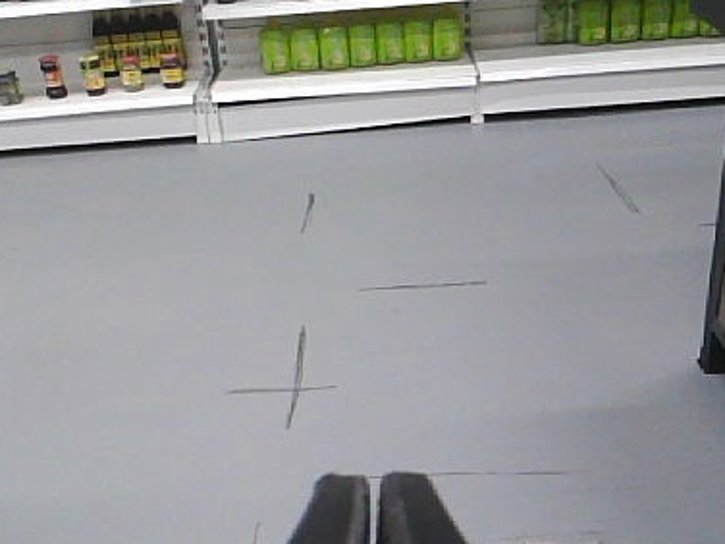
The range from the camera to the point at (346, 35) is 3.4 metres.
Between the point at (610, 363) and the point at (403, 182), the more distant from the lens is the point at (403, 182).
Relative to the camera, the point at (309, 321) sits at a depth of 2.1 metres.
Between the point at (533, 496) and the point at (20, 311), the one closer to the camera is the point at (533, 496).
The z-distance from the camera to the point at (677, 479) is 1.5 metres.
The Euclidean distance from the point at (346, 35) to the point at (309, 321) measures 1.6 metres.
